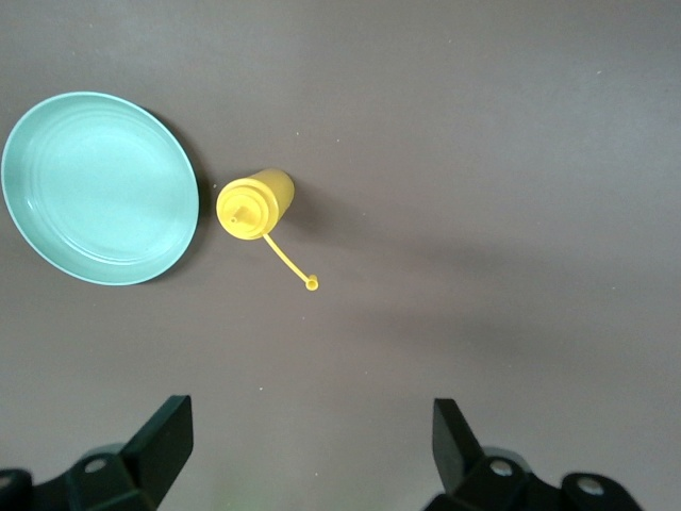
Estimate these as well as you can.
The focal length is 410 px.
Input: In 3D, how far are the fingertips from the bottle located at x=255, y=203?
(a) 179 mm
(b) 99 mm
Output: (a)
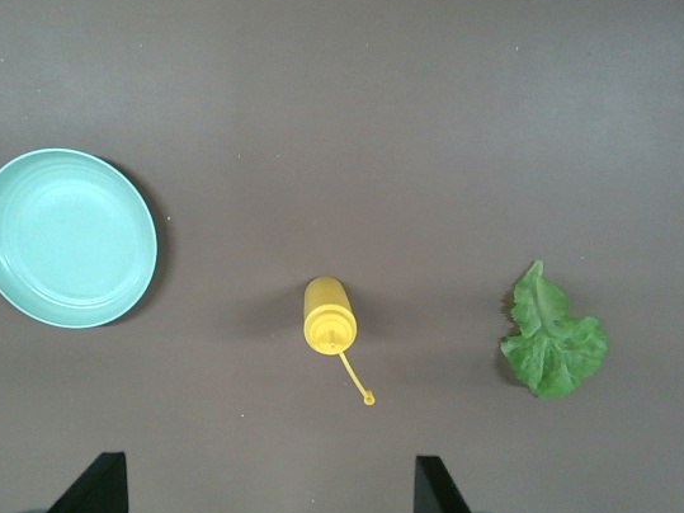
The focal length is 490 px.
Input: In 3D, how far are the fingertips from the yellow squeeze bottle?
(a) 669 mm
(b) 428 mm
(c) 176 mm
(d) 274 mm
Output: (d)
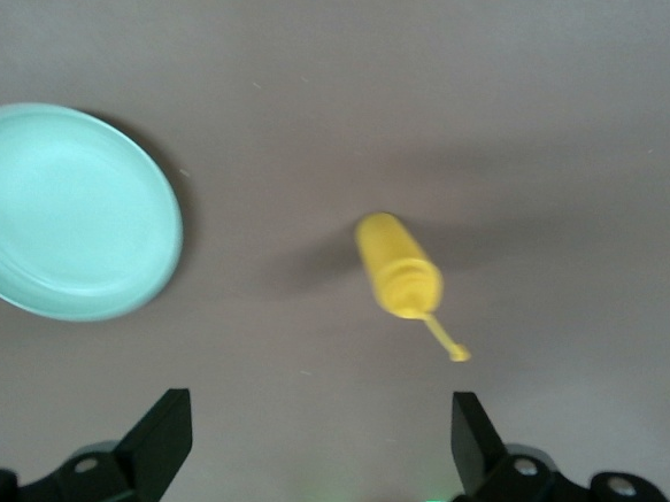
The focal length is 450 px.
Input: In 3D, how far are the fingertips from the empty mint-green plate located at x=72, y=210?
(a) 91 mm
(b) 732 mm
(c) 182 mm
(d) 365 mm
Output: (d)
